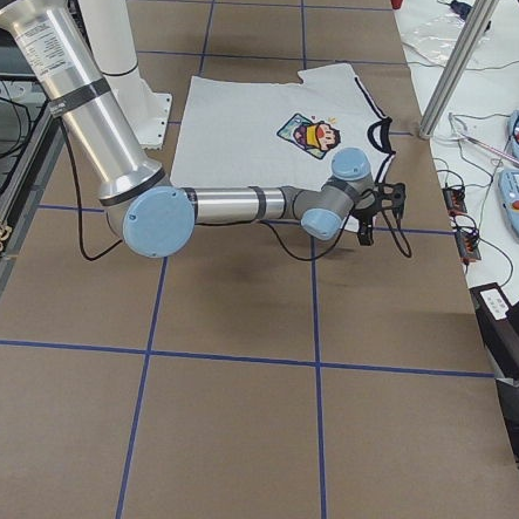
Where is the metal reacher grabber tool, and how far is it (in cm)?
(458, 128), 162.1 cm
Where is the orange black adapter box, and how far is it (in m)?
(453, 197), 1.384 m
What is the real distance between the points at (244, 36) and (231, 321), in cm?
125.5
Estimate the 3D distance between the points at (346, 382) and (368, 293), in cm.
24.4
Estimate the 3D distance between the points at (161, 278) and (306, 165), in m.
0.58
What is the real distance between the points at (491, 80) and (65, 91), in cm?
182.6
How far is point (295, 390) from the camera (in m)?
0.97
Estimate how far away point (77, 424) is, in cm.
93.1
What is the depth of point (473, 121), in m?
1.65
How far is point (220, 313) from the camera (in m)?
1.08
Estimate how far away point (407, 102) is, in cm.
155.8
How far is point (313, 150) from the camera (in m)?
1.40
